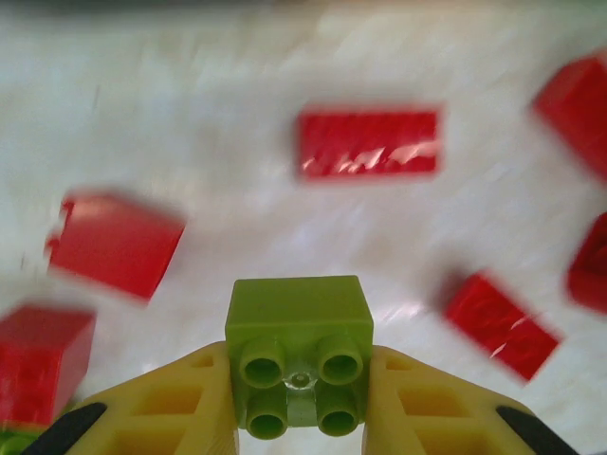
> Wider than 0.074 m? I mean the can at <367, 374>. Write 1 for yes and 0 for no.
I can't see the can here.
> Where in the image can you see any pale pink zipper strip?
No pale pink zipper strip in view, so I can't say.
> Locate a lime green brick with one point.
<297, 326>
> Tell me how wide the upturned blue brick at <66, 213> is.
I can't find the upturned blue brick in this picture.
